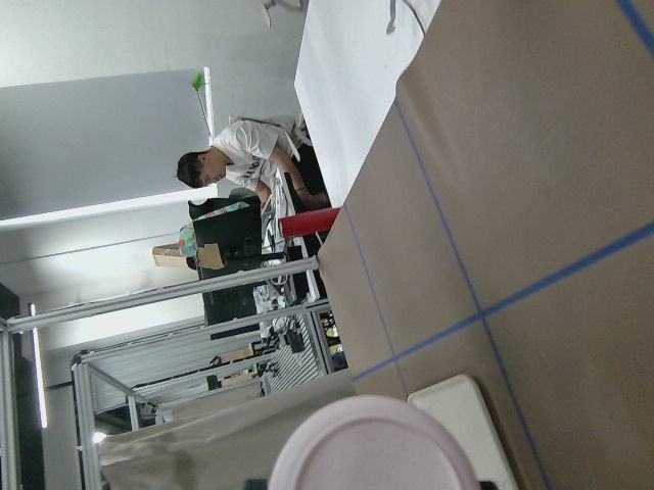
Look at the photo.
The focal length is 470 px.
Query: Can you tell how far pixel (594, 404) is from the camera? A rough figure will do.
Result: Close to 53 cm.
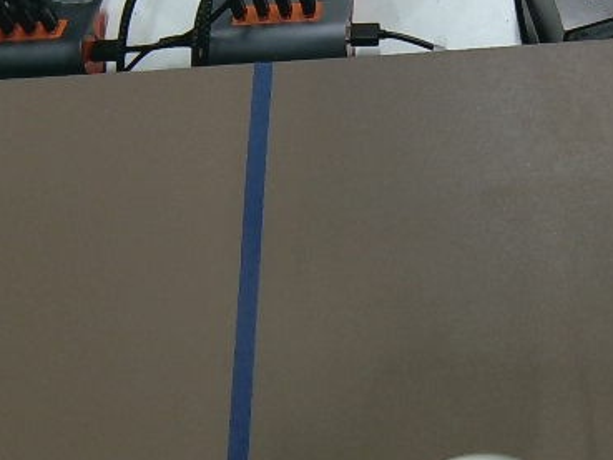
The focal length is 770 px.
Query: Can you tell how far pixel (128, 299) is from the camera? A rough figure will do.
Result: Close to 39 cm.
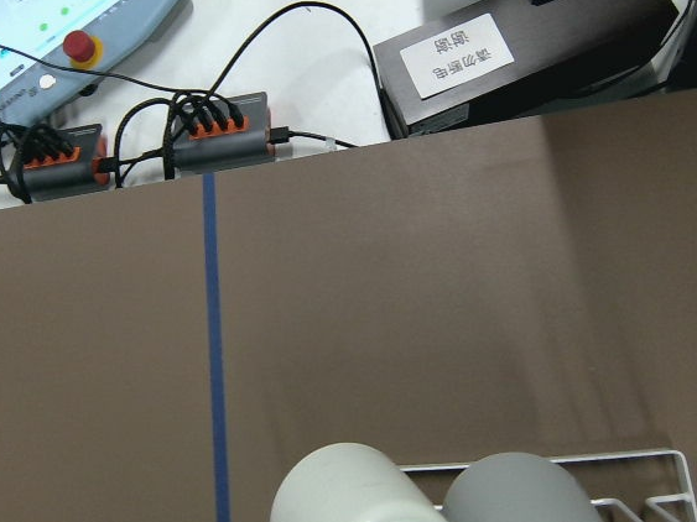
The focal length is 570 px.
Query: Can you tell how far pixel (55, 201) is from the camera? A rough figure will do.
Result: Close to 46 cm.
